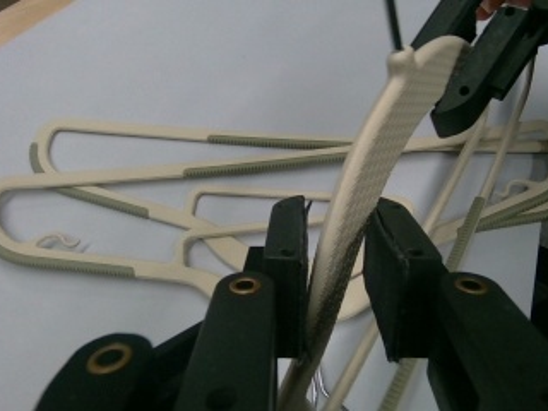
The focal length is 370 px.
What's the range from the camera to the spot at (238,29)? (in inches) 15 in
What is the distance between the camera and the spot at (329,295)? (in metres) 0.09 m
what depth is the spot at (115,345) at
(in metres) 0.06 m
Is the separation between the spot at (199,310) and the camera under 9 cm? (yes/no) no
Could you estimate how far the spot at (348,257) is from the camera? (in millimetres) 93 mm
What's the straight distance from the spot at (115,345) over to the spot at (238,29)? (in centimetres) 38 cm
